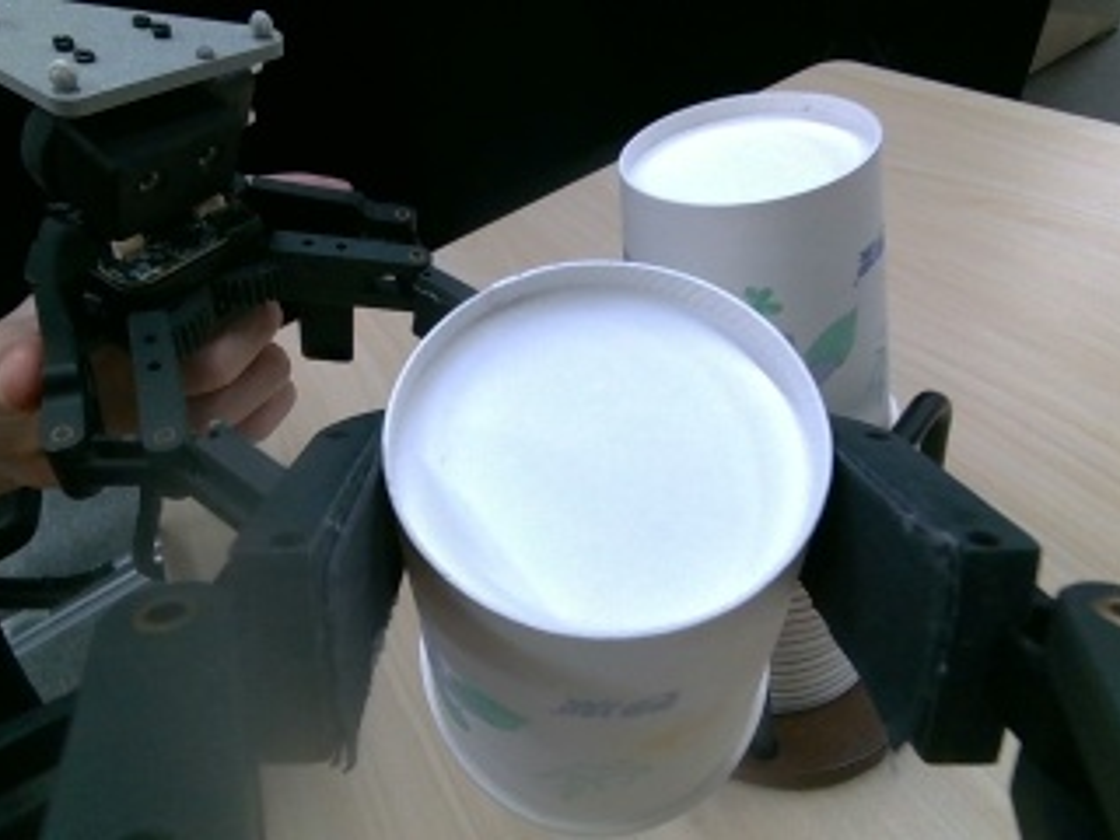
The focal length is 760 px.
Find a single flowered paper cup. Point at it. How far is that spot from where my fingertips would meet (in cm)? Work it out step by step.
Where the fingertips would meet: at (594, 463), depth ≈ 11.2 cm
Single flowered paper cup: at (600, 509), depth ≈ 8.2 cm
Forward = object depth − fingertip depth = 8.2 − 11.2 = -3.0 cm
Right of the fingertips ≈ -0.2 cm
Down from the fingertips ≈ 0.3 cm
Straight-line distance = √(forward² + right² + down²) = √((-3.0)² + (-0.2)² + 0.3²) = 3.0 cm
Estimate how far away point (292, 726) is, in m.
0.071
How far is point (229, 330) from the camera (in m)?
0.233
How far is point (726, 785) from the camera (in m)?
0.245
